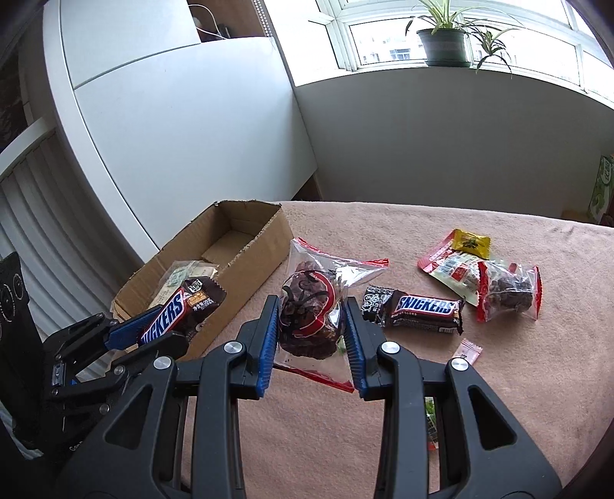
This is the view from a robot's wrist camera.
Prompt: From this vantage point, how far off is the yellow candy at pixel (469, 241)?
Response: It's about 22.2 centimetres away.

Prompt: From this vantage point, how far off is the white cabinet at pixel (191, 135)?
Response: It's about 39.5 centimetres away.

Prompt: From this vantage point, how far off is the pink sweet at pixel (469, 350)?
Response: It's about 15.2 centimetres away.

